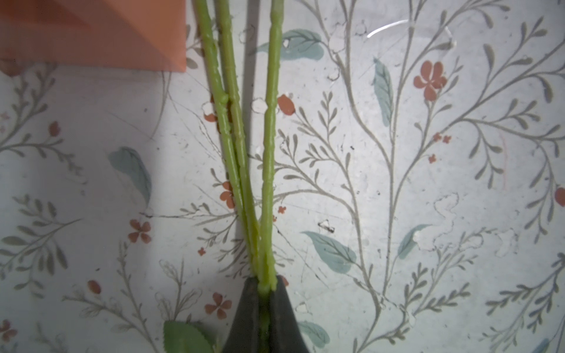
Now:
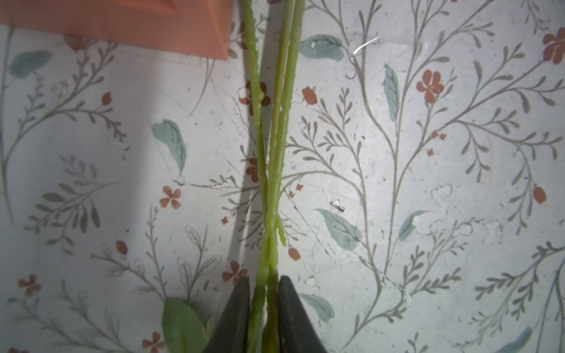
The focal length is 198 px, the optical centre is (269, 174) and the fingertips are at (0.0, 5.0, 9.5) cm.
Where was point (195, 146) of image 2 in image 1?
[160, 174]
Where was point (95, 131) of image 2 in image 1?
[47, 166]
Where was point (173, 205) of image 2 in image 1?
[143, 239]
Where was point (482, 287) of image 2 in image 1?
[494, 302]
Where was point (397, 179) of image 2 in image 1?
[393, 192]
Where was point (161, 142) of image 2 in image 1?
[121, 172]
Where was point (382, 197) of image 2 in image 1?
[377, 214]
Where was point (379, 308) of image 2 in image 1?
[378, 330]
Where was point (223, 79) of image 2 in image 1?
[184, 95]
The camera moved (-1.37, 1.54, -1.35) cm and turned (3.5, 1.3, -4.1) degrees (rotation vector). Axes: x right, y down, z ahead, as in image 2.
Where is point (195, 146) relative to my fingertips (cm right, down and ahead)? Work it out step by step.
In image 1: (160, 174)
Lens distortion: small
Without the rotation = (160, 174) rotated by (-3.5, -1.3, 4.1) degrees = (154, 178)
Disparity in x = 154 − 195 = -41 px
Pixels from centre = 154 − 269 = -115 px
Depth = (focal length × move right − pixels from centre × move ahead) / disparity = (198 × (-1.37) − (-115) × (-1.35)) / (-41) = (-271.26 − 155.25) / (-41) = -426.51 / (-41) = 10.4 cm
Right of the camera = (x − centre x) × depth / focal length = (195 − 269) × 10.4 / 198 = -3.9 cm
Down from the camera = (y − centre y) × depth / focal length = (146 − 174) × 10.4 / 198 = -1.5 cm
Offset = (right, down, depth) − fingertips = (-3.9, -1.5, 10.4) − (0.0, 5.0, 9.5) = (-3.9, -6.5, 0.9) cm
Between the fingers? no
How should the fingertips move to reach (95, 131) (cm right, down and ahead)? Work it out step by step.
In image 1: (47, 166)
Lens distortion: small
Without the rotation = (47, 166) rotated by (-3.5, -1.3, 4.1) degrees = (38, 162)
Disparity in x = 38 − 95 = -57 px
Pixels from centre = 38 − 269 = -231 px
Depth = (focal length × move right − pixels from centre × move ahead) / disparity = (198 × (-1.37) − (-231) × (-1.35)) / (-57) = (-271.26 − 311.85) / (-57) = -583.11 / (-57) = 10.2 cm
Right of the camera = (x − centre x) × depth / focal length = (95 − 269) × 10.2 / 198 = -9.0 cm
Down from the camera = (y − centre y) × depth / focal length = (131 − 174) × 10.2 / 198 = -2.2 cm
Offset = (right, down, depth) − fingertips = (-9.0, -2.2, 10.2) − (0.0, 5.0, 9.5) = (-9.0, -7.2, 0.7) cm
Between the fingers? no
